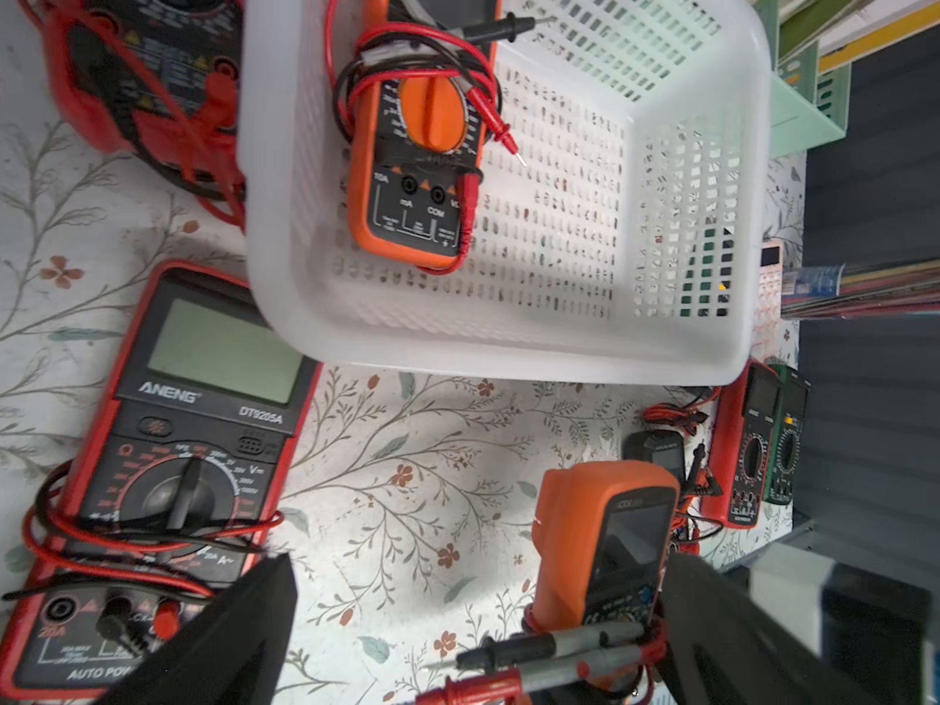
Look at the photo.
<question>Rotating the picture 90 degrees counterclockwise, which would sit farther right, the orange multimeter seen at (x=605, y=505) or the red-booted black ANENG multimeter seen at (x=210, y=388)?</question>
<answer>the orange multimeter</answer>
<question>Dragging a cursor across the photo from the right edge to the left edge, which would it pass first, the red-booted black ANENG multimeter seen at (x=210, y=388) or the orange multimeter seen at (x=605, y=505)?</question>
<answer>the orange multimeter</answer>
<question>Would a robot that believes the orange multimeter seen at (x=605, y=505) is further right than the red-booted black ANENG multimeter seen at (x=210, y=388) in this view be mistaken?</question>
<answer>no</answer>
